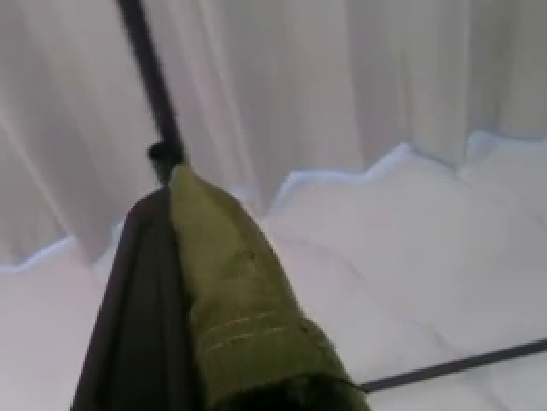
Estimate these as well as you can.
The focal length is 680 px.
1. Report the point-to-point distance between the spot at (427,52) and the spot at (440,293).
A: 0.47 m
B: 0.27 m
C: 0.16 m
A
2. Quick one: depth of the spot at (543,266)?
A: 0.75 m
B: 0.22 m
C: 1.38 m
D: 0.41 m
C
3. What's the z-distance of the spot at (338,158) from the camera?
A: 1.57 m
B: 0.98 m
A
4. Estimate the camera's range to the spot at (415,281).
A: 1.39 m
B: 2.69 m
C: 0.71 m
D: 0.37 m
A
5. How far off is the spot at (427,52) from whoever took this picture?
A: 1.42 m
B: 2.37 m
A
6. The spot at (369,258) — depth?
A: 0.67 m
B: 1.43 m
B
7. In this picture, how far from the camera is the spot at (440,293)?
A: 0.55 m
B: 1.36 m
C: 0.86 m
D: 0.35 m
B
